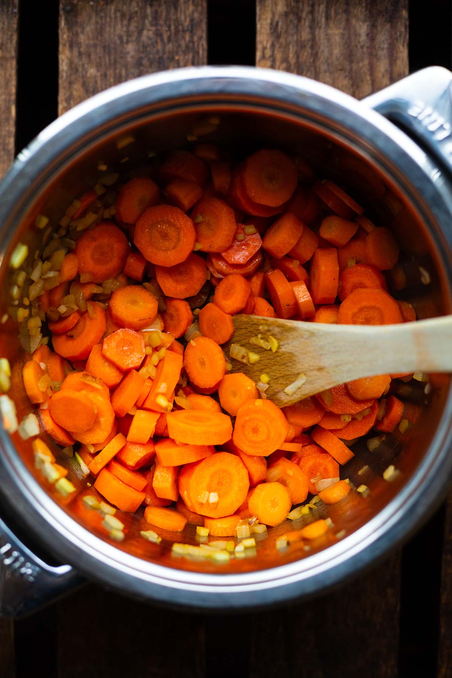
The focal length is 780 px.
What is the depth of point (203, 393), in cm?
35.6
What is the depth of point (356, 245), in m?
0.341
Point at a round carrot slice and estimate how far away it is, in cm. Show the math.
Position in the image: (214, 484)
Edge pixels: (181, 495), (247, 474)
Span in the image = √((247 - 181)² + (495 - 474)²) = 69 px
True span ≈ 3.0 cm
Distance from the camera = focal length × true span / span in the image = 780 × 3.0 / 69 = 33.9 cm
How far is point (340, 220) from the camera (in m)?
0.336
